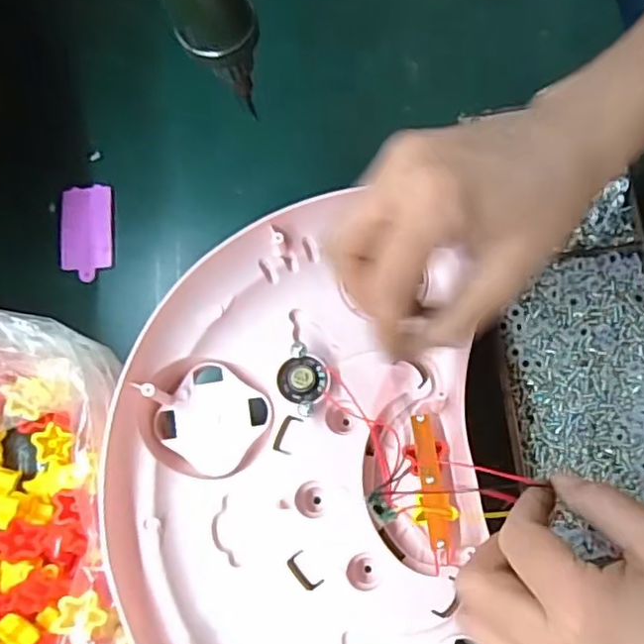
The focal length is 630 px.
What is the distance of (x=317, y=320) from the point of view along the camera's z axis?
393mm

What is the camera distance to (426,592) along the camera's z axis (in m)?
0.325

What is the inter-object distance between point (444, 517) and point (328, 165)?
26.8 centimetres

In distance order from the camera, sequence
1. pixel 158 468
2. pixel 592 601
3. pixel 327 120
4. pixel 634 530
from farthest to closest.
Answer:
1. pixel 327 120
2. pixel 158 468
3. pixel 634 530
4. pixel 592 601

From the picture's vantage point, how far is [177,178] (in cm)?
49.3

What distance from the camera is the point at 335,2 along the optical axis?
1.719ft

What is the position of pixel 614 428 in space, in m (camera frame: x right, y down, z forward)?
(0.172, 0.062, 0.342)

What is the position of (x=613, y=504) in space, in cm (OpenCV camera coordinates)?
(12.5, 7.8, 24.4)

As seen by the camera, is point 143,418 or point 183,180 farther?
point 183,180

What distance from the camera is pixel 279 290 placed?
1.300 ft

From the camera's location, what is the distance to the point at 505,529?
9.61 inches

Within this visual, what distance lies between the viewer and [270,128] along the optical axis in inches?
19.40

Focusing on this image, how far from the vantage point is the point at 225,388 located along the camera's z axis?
1.253 ft

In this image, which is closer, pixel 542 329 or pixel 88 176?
pixel 542 329

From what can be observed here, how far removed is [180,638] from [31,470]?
16.7 cm

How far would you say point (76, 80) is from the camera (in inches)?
21.33

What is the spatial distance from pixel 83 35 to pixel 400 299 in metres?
0.407

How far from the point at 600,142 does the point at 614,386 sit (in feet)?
0.490

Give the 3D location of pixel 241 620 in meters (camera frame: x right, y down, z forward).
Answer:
(-0.045, 0.167, 0.337)

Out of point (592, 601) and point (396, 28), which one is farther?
point (396, 28)

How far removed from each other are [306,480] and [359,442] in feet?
0.121

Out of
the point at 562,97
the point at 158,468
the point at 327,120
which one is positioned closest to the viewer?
the point at 562,97

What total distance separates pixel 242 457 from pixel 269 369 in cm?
5.5
